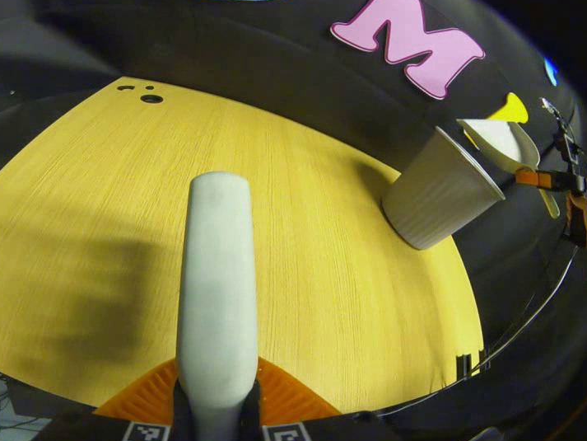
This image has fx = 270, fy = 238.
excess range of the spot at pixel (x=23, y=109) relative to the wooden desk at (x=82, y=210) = 7.6 centimeters
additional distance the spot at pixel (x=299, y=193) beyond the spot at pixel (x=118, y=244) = 22.7 centimeters
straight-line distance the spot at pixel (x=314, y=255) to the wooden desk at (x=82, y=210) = 31.3 centimeters
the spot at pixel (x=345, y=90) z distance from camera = 54.9 centimeters
